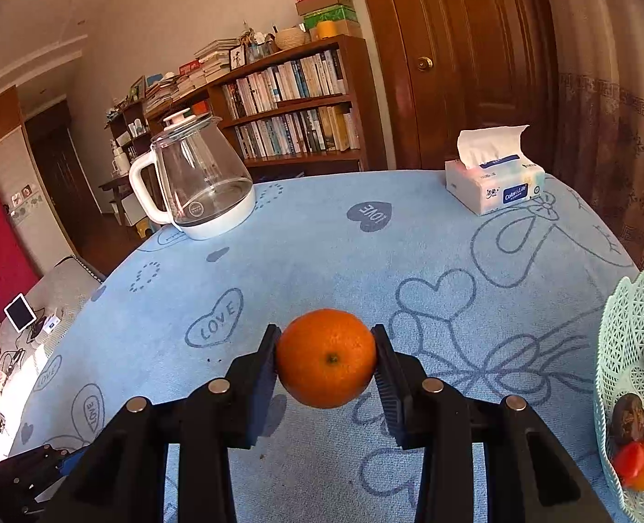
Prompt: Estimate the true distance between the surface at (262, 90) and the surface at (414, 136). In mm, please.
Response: About 786 mm.

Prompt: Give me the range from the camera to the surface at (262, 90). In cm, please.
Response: About 121.6 cm.

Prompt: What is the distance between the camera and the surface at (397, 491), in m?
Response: About 0.125 m.

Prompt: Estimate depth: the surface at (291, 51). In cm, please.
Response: About 95.5 cm.

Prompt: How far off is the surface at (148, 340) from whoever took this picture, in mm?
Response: About 275 mm.

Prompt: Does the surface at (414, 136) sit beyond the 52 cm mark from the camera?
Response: Yes.

